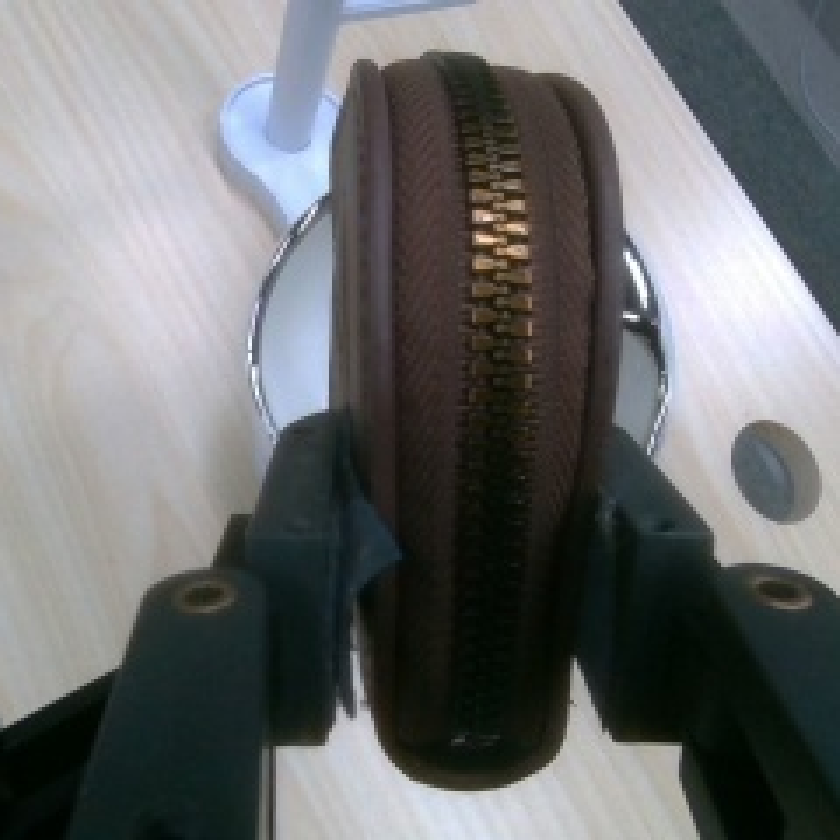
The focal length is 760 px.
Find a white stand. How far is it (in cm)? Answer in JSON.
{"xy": [278, 120], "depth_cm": 30.9}
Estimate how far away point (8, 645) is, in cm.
24.7
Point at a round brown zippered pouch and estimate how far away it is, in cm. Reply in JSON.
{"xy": [477, 295], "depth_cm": 7.9}
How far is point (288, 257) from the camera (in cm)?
22.5
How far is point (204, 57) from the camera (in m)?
0.340
